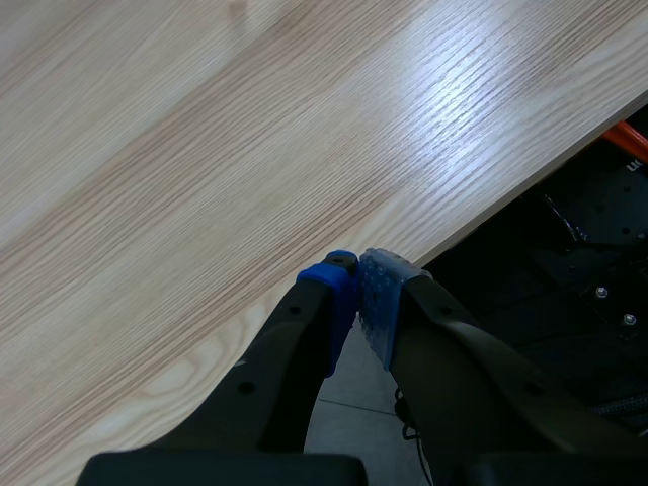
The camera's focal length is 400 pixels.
Input: What is the depth value of the spot at (82, 347)?
Output: About 25.1 cm
Input: distance from camera to the spot at (585, 264)?
Output: About 36.8 cm
Input: What's the camera's distance to the spot at (560, 376)?
Output: About 35.3 cm
Input: Under 20 cm from the camera, the spot at (161, 99)? (yes/no)
Output: No
